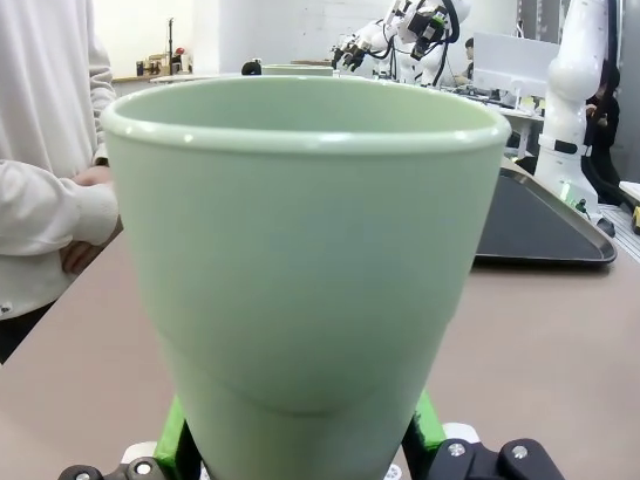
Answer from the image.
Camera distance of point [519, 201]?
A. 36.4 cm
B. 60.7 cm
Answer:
B
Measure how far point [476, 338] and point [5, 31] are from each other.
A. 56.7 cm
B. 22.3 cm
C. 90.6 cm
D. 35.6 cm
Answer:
A
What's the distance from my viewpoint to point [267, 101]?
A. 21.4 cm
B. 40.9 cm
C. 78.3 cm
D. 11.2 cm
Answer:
D
